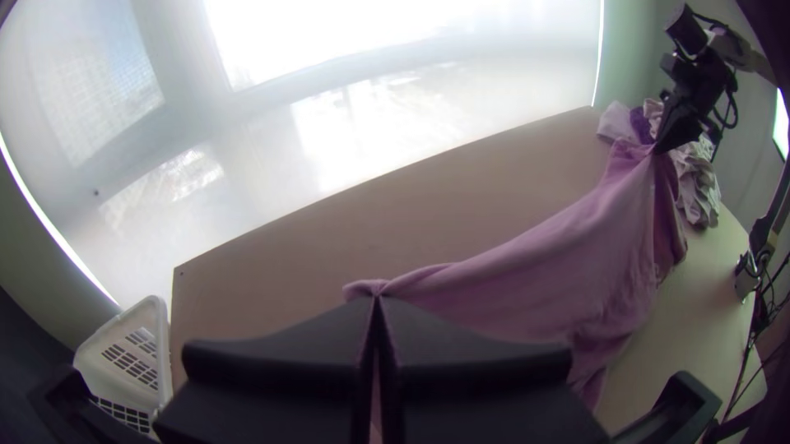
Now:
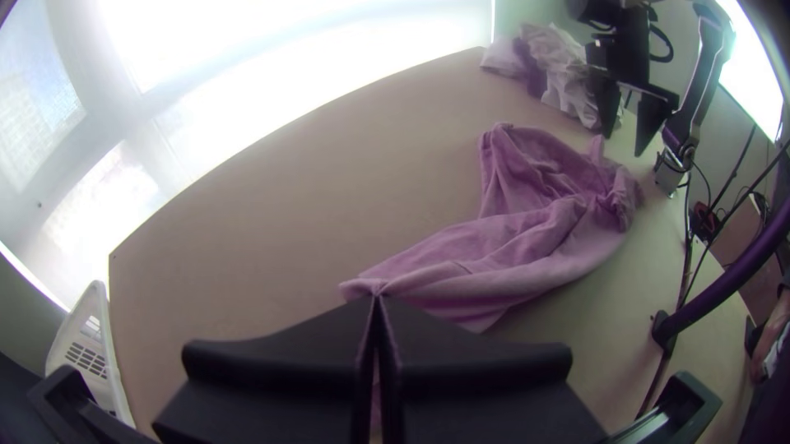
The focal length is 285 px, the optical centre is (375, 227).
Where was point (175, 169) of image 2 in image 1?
[262, 186]
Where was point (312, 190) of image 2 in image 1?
[441, 262]
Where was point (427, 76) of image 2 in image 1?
[548, 136]
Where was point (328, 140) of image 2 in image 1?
[456, 199]
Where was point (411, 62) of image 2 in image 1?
[522, 111]
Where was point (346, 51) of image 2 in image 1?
[465, 90]
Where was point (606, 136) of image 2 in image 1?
[700, 234]
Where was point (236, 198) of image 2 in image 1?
[346, 249]
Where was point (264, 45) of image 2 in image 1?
[383, 68]
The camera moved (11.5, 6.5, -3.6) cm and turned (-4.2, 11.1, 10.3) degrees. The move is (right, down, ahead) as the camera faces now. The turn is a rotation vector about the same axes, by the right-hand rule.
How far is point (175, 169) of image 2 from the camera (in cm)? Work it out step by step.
In image 1: (262, 186)
Lens distortion: too large to triangulate
Estimated depth ≈ 55.4 cm
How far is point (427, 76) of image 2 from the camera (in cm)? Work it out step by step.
In image 1: (548, 136)
Lens distortion: too large to triangulate
Estimated depth ≈ 63.0 cm
